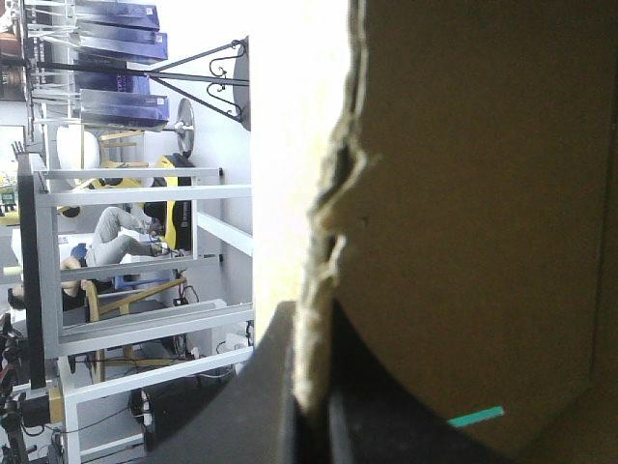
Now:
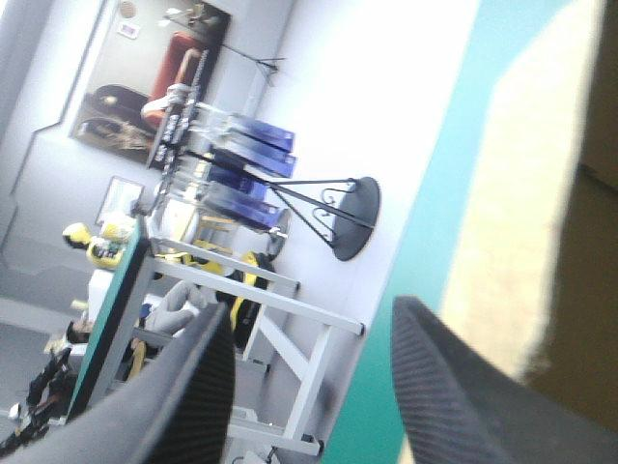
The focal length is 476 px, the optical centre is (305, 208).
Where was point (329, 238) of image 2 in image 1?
[234, 113]
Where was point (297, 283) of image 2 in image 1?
[220, 169]
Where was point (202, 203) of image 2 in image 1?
[80, 118]
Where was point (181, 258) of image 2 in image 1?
[90, 186]
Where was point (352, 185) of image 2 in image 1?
[239, 47]
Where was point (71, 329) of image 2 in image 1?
[12, 295]
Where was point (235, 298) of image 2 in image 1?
[165, 204]
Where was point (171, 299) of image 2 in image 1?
[102, 230]
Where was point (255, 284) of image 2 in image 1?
[178, 184]
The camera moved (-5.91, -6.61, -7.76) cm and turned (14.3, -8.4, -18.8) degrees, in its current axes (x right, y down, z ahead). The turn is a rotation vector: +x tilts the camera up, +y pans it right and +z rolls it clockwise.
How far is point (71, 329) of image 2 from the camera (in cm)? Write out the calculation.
In image 1: (12, 295)
Lens distortion: small
With the camera's turn undone = (12, 295) rotated by (-14.3, 8.4, 18.8) degrees = (58, 323)
Parallax in x = 58 − 71 = -13 px
Pixels from centre = 58 − 305 = -247 px
Depth = (focal length × move right − pixels from centre × move ahead) ÷ parallax = (476 × (-5.91) − (-247) × (-7.76)) ÷ (-13) = (-2813.16 − 1916.72) ÷ (-13) = -4729.88 ÷ (-13) = 363.8 cm
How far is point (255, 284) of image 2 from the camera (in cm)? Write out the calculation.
In image 1: (178, 184)
Lens distortion: small
With the camera's turn undone = (178, 184) rotated by (-14.3, 8.4, 18.8) degrees = (244, 273)
Parallax in x = 244 − 255 = -11 px
Pixels from centre = 244 − 305 = -61 px
Depth = (focal length × move right − pixels from centre × move ahead) ÷ parallax = (476 × (-5.91) − (-61) × (-7.76)) ÷ (-11) = (-2813.16 − 473.36) ÷ (-11) = -3286.52 ÷ (-11) = 298.8 cm
